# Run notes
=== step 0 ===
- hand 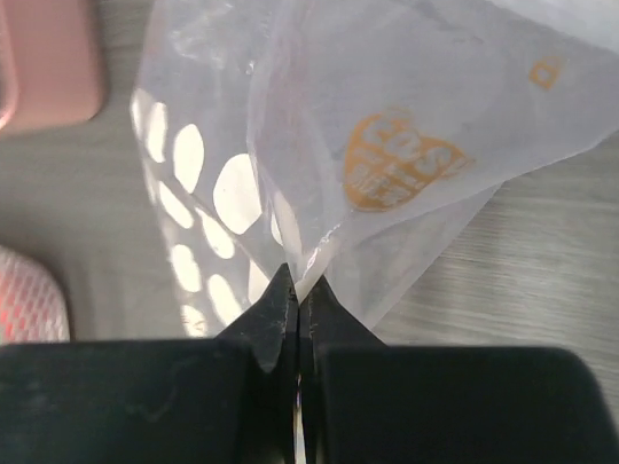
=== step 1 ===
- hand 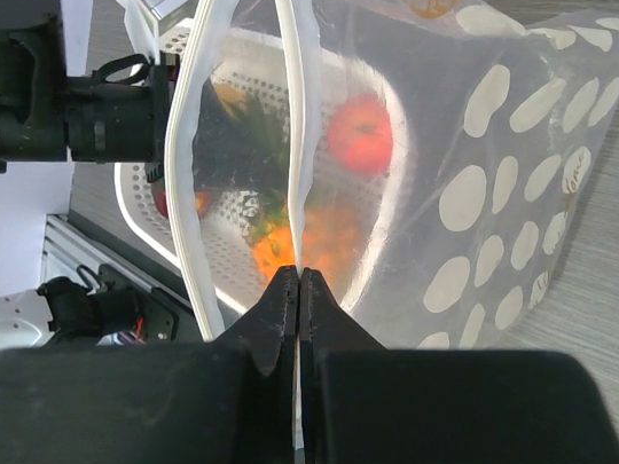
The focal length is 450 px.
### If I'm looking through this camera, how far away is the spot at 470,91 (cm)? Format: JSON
{"value_cm": 17.3}

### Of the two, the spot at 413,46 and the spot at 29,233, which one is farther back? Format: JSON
{"value": "spot at 29,233"}

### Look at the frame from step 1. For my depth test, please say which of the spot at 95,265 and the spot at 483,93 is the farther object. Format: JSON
{"value": "spot at 95,265"}

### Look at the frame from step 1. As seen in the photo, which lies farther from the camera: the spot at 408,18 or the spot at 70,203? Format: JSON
{"value": "spot at 70,203"}

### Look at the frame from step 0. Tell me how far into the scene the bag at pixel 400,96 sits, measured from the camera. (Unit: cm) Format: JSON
{"value_cm": 24.0}

